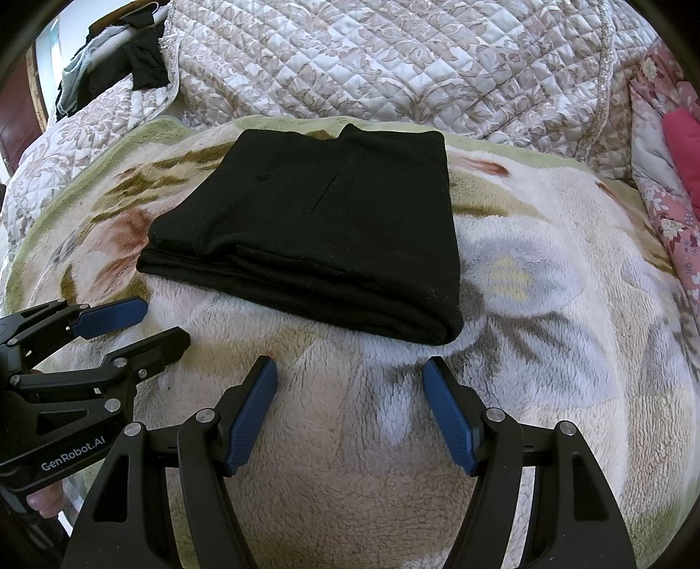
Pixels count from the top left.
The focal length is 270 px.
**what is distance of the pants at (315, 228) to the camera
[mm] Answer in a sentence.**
The range from the camera to the pants at (315, 228) is 137 mm.

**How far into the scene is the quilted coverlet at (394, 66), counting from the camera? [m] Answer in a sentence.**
Looking through the camera, the quilted coverlet at (394, 66) is about 0.280 m away.

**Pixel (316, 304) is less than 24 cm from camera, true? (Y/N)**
Y

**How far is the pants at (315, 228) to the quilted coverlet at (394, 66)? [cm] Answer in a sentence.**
As the crow flies, the pants at (315, 228) to the quilted coverlet at (394, 66) is 33.7 cm.

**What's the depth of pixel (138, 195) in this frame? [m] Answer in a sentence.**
The camera is separated from pixel (138, 195) by 0.239 m.

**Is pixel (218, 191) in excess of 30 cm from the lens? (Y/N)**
N

